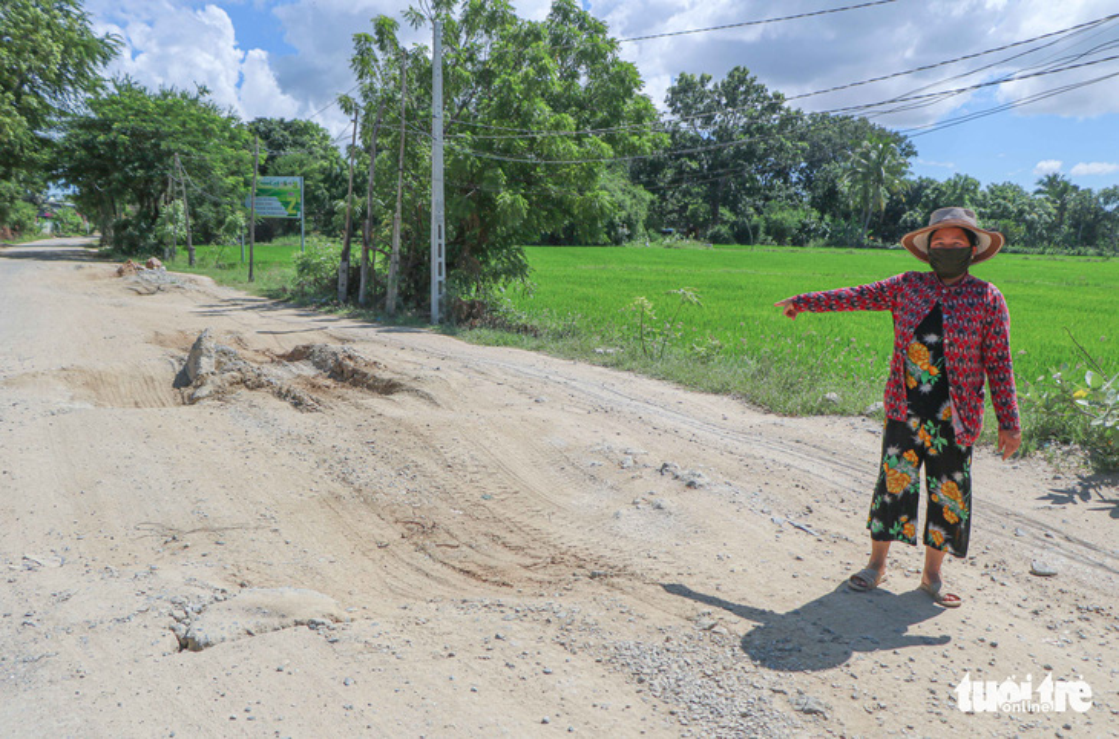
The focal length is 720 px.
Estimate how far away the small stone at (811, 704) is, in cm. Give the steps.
Edge pixels: (792, 699), (827, 711)
Physical span ≈ 13.9 cm
Apparent span = √((827 − 792)² + (711 − 699)²) = 37 px
Distance from the camera = focal length × physical span / apparent span = 720 × 13.9 / 37 = 270.5 cm
